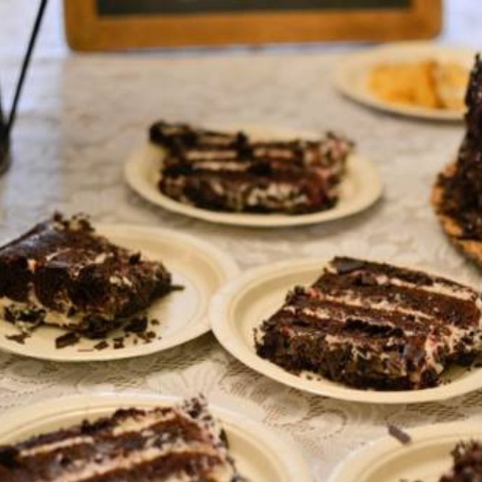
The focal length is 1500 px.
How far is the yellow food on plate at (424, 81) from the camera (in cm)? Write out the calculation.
Edges: (367, 76), (466, 89)
Real size ~ 8.4 cm
Size in the image = sqrt((466 - 367)**2 + (89 - 76)**2) = 100 px
Depth = focal length * real size / size in the image = 1500 * 8.4 / 100 = 126.0 cm
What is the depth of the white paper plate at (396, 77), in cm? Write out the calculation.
Edges: (336, 66), (466, 87)
Real size ~ 11.3 cm
Size in the image = sqrt((466 - 336)**2 + (87 - 66)**2) = 132 px
Depth = focal length * real size / size in the image = 1500 * 11.3 / 132 = 128.4 cm
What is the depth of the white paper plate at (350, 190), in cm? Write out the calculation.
Edges: (124, 176), (381, 177)
Real size ~ 18.0 cm
Size in the image = sqrt((381 - 124)**2 + (177 - 176)**2) = 257 px
Depth = focal length * real size / size in the image = 1500 * 18.0 / 257 = 105.1 cm
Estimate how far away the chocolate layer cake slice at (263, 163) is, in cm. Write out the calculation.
Edges: (148, 139), (353, 152)
Real size ~ 14.1 cm
Size in the image = sqrt((353 - 148)**2 + (152 - 139)**2) = 205 px
Depth = focal length * real size / size in the image = 1500 * 14.1 / 205 = 103.2 cm
